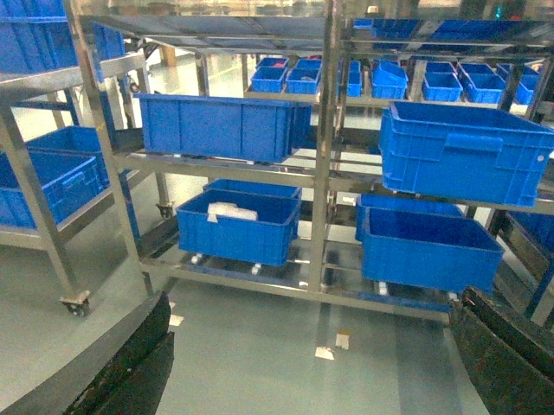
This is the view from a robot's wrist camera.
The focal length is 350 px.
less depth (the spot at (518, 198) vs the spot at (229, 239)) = The spot at (518, 198)
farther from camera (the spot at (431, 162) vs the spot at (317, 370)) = The spot at (317, 370)
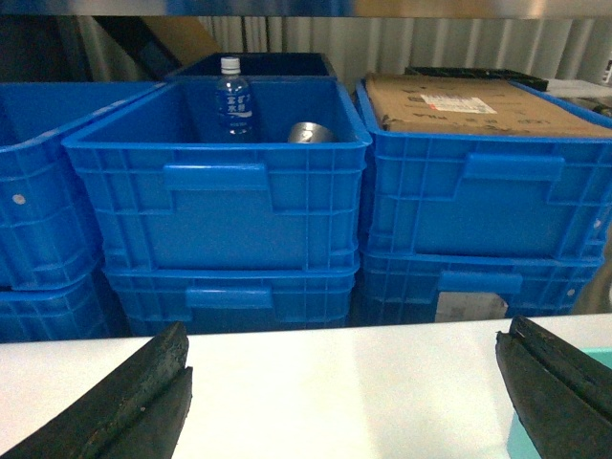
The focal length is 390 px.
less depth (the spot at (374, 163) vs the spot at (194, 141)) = The spot at (374, 163)
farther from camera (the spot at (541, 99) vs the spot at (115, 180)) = The spot at (541, 99)
